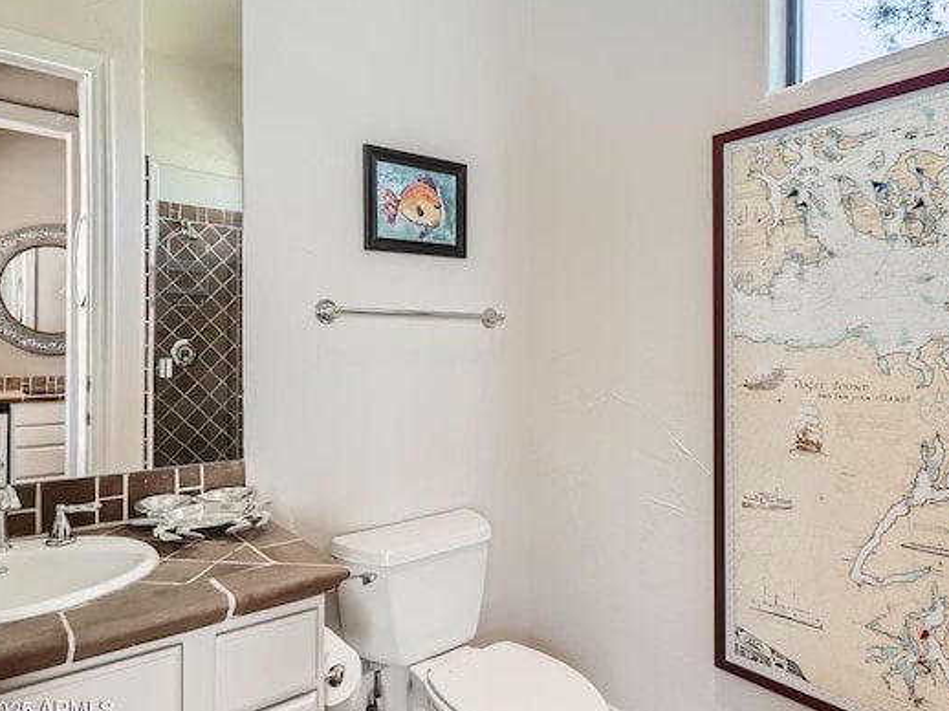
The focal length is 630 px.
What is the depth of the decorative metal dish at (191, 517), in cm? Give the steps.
Opposite edges: (128, 524), (268, 509)
Real size ≈ 30.0 cm
Apparent size = √((268 - 128)² + (524 - 509)²) = 141 px
Depth = focal length · real size / apparent size = 630 · 30.0 / 141 = 134.0 cm
